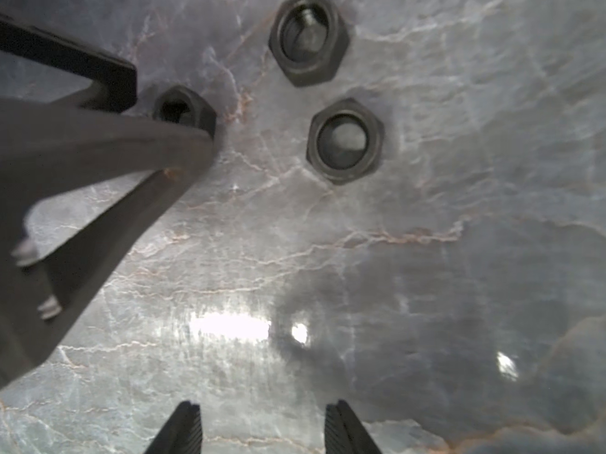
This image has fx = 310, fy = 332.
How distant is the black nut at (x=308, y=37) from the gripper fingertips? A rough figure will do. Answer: 4in.
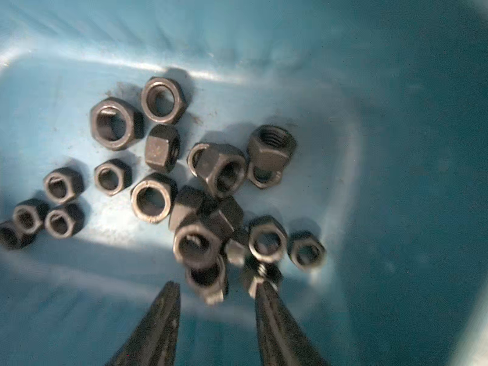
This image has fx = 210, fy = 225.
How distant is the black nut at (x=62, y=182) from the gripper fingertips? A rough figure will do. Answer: 4in.
